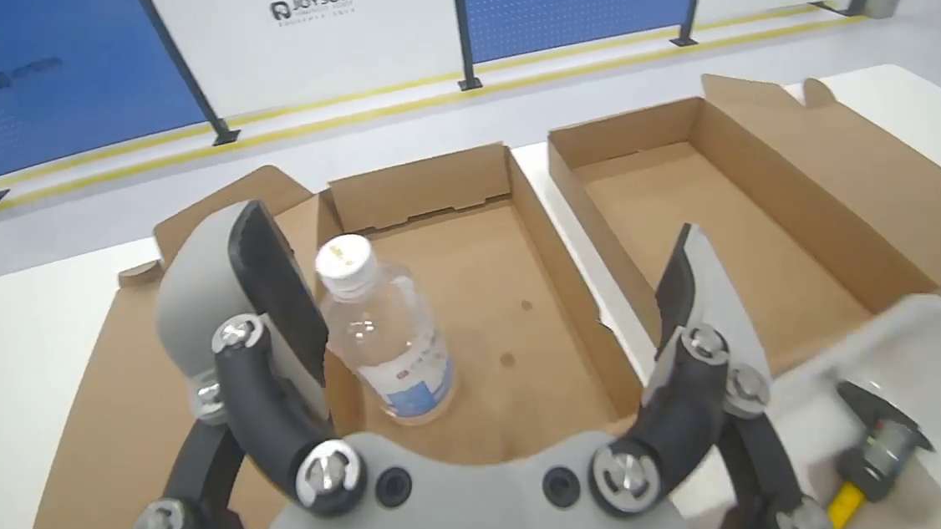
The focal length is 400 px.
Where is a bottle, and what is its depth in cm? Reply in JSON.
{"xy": [379, 320], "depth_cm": 22.7}
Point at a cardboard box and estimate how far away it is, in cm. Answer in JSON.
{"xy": [825, 219], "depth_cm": 37.2}
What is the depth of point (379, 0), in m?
2.102
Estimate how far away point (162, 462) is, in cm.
27.9
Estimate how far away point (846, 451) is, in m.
0.258
